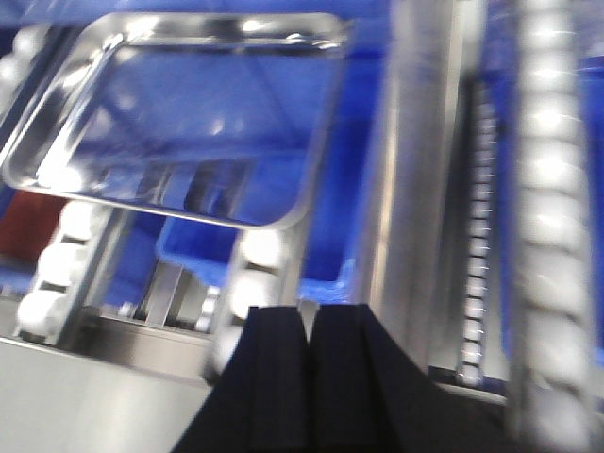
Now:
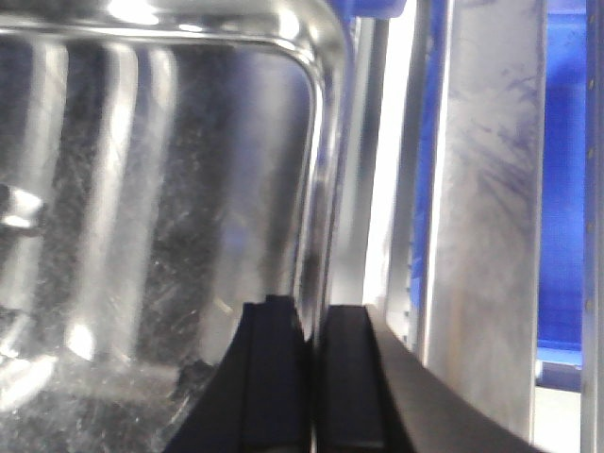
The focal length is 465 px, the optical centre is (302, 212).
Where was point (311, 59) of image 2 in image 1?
[332, 27]
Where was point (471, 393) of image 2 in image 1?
[400, 153]
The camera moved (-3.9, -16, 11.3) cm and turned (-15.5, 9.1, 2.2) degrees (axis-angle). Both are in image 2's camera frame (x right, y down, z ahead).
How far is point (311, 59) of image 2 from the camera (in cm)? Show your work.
In image 1: (332, 27)
Lens distortion: small
Corrected for the turn = (332, 27) rotated by (15.5, -9.1, -2.2) degrees = (245, -142)
Disparity in y = -142 - 59 = -201 px
Pixels from centre = -142 - 212 = -354 px
Depth = (focal length * move down - pixels from centre * move ahead) / disparity = (465 * (-16) - (-354) * 11.3) / (-201) = (-7440 - (-4000.2)) / (-201) = -3439.8 / (-201) = 17.1 cm
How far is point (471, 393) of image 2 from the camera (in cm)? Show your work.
In image 1: (400, 153)
Lens distortion: small
Corrected for the turn = (400, 153) rotated by (15.5, -9.1, -2.2) degrees = (324, 17)
Disparity in y = 17 - 393 = -376 px
Pixels from centre = 17 - 212 = -195 px
Depth = (focal length * move down - pixels from centre * move ahead) / disparity = (465 * (-16) - (-195) * 11.3) / (-376) = (-7440 - (-2203.5)) / (-376) = -5236.5 / (-376) = 13.9 cm
